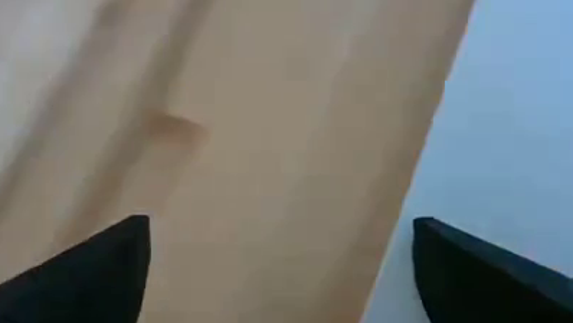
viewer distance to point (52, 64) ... 20.0 cm
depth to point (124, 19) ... 19.4 cm
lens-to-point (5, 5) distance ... 21.8 cm
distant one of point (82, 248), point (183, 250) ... point (183, 250)
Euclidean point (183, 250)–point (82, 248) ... 8.3 cm
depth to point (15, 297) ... 6.2 cm
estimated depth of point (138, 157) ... 17.6 cm
